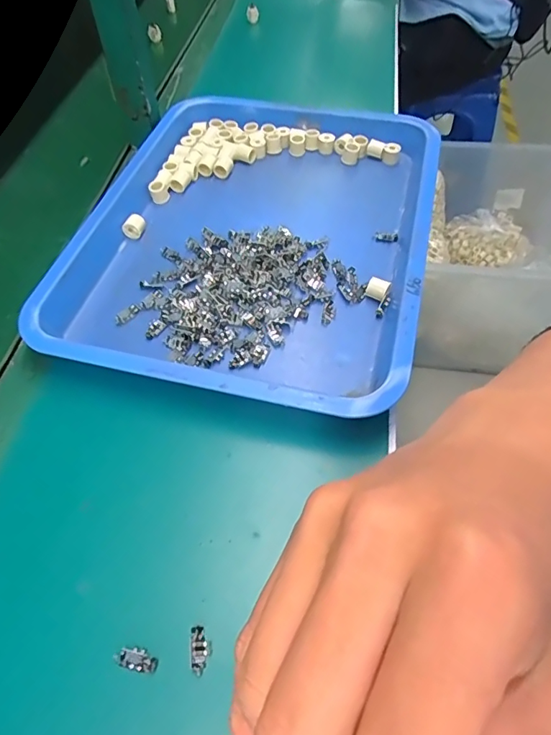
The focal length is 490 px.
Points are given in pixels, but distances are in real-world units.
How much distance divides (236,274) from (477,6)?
1.144m

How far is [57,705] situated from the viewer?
0.292m

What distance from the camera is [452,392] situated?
1.308 metres

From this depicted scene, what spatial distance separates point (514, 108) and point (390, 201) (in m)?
2.056

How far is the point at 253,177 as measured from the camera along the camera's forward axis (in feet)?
2.003

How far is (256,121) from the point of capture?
2.100 feet

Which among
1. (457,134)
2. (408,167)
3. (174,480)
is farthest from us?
(457,134)

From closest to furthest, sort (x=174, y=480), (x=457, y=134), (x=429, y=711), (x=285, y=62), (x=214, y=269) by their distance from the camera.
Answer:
1. (x=429, y=711)
2. (x=174, y=480)
3. (x=214, y=269)
4. (x=285, y=62)
5. (x=457, y=134)

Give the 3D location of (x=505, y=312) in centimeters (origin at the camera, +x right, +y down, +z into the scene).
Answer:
(51.5, -12.3, 109.0)

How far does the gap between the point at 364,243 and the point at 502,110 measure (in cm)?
216.2

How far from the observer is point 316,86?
3.116ft

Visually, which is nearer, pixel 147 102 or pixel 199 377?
pixel 199 377

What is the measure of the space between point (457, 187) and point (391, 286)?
110.4 cm

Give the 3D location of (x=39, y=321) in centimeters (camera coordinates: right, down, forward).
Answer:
(-20.7, -4.1, 42.7)

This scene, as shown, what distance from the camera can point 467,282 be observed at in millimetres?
1009

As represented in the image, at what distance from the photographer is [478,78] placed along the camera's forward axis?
50.94 inches

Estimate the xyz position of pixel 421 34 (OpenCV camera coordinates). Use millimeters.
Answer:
(356, -813, 1191)

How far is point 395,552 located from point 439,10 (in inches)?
57.63

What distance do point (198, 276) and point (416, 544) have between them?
416mm

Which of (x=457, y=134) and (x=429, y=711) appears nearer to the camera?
(x=429, y=711)

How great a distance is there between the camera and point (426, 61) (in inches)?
49.47

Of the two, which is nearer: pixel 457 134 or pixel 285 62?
pixel 285 62

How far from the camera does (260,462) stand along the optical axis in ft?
1.287
